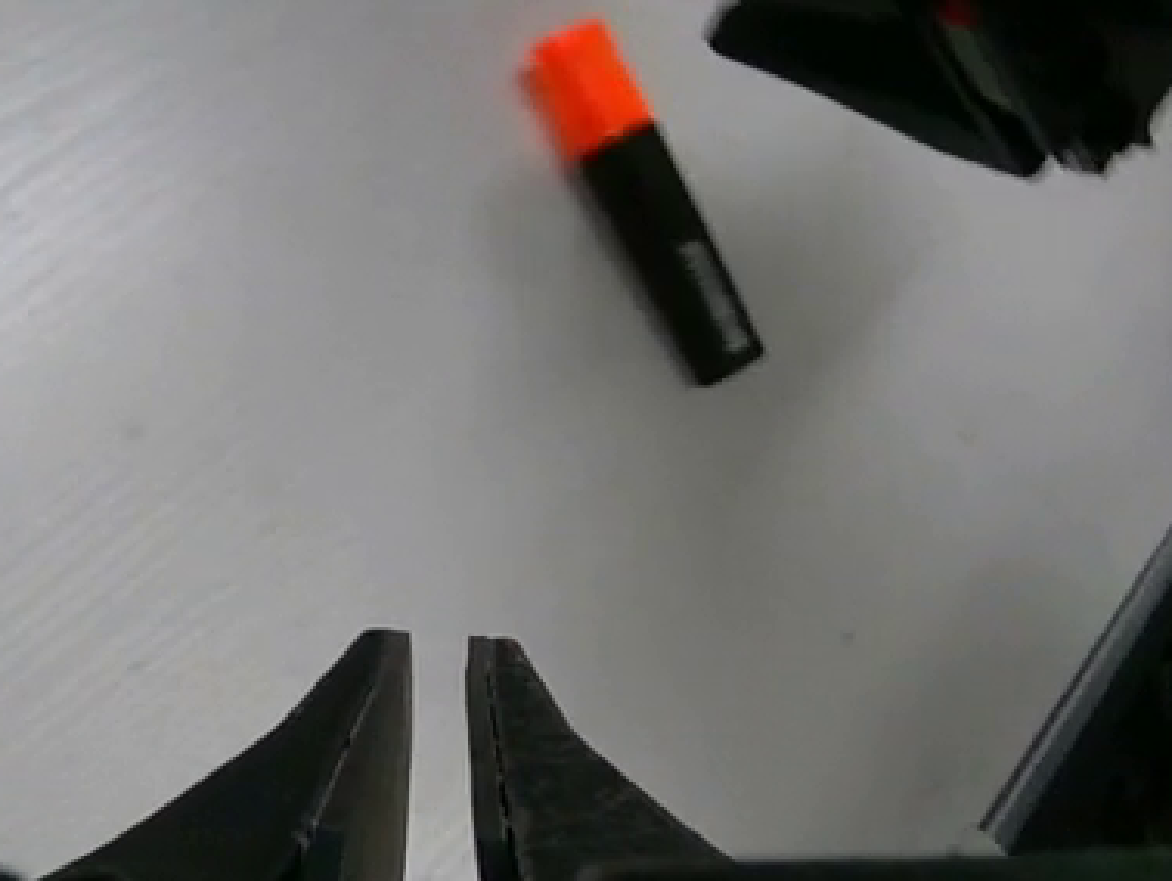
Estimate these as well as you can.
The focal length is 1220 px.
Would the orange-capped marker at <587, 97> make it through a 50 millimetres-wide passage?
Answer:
Yep
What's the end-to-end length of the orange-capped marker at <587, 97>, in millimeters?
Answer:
Around 103 millimetres
